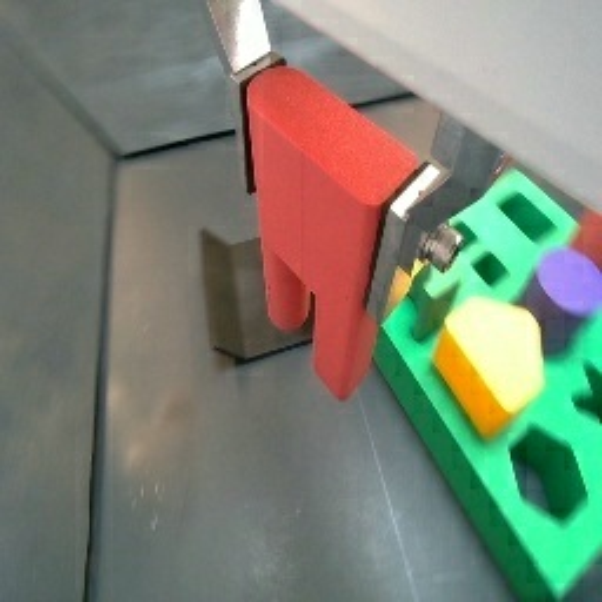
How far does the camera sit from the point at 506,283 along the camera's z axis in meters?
0.345

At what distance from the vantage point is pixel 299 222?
141mm

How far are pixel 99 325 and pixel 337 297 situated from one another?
0.336 m

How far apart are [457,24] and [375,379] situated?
0.318 meters

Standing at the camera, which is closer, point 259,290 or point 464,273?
point 464,273

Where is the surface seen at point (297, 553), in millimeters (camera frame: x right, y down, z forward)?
(3, 152, 297)

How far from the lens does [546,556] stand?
0.803ft

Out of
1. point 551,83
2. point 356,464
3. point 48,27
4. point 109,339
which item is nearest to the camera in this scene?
point 551,83

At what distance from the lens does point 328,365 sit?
0.181 m

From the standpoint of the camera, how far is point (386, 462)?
0.326m

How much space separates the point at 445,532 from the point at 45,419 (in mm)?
346

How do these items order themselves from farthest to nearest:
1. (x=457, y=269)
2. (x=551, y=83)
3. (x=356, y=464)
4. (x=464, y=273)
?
1. (x=464, y=273)
2. (x=356, y=464)
3. (x=457, y=269)
4. (x=551, y=83)

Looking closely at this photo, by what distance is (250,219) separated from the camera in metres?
0.465

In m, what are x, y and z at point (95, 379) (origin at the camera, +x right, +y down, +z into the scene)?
(-0.198, 0.057, 0.363)

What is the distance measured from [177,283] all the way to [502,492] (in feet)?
1.143

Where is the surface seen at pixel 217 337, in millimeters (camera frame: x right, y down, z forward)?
(-73, 24, 350)

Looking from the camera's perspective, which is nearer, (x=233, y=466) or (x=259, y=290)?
(x=233, y=466)

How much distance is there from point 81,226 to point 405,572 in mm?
435

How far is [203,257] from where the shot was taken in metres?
0.391

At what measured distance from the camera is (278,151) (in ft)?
0.430

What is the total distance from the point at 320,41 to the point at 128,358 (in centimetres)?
42.6

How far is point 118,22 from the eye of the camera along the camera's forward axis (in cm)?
50.7
